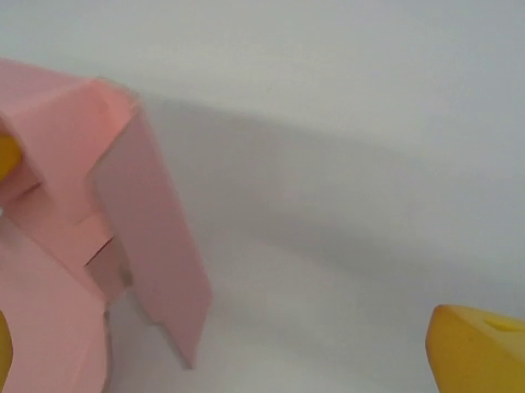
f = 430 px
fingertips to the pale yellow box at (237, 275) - can't see any pale yellow box
